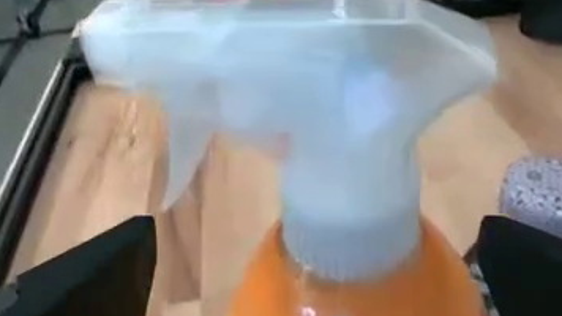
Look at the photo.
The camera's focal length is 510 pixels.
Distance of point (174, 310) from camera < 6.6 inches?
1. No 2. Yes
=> 1
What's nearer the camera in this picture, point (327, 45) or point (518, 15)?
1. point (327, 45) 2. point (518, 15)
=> 1
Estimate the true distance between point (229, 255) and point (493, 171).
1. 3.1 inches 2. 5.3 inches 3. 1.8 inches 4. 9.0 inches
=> 4
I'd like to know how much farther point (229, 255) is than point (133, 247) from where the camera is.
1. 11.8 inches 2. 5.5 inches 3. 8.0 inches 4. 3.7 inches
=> 1
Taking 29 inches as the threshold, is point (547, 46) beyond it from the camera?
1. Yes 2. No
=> 2
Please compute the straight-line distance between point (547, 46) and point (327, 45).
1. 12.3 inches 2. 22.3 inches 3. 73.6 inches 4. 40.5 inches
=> 2
